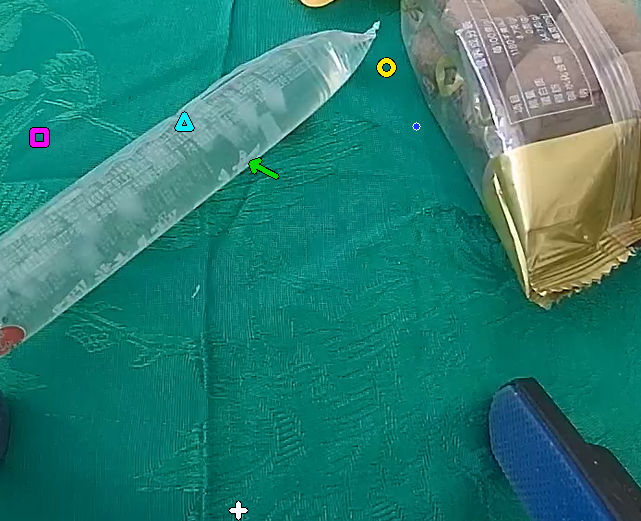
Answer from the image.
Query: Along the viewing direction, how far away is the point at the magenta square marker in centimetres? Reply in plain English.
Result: Depth: 14.6cm.
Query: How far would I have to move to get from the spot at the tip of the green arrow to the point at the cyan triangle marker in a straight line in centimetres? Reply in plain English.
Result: The distance is about 2.2cm.
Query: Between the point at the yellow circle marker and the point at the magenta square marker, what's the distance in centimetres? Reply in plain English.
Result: Straight line: 11.0cm.
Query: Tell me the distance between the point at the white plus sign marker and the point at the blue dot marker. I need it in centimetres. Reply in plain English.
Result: The distance is about 11.4cm.
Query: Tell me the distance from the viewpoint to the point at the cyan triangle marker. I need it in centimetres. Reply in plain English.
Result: 12.6cm.
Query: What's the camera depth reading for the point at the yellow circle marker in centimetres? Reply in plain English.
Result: It's roughly 17.5cm from the lens.
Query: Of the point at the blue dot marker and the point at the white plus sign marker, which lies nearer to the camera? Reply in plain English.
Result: That would be the point at the white plus sign marker.
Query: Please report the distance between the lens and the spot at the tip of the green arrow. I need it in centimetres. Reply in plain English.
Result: Around 14.1cm.
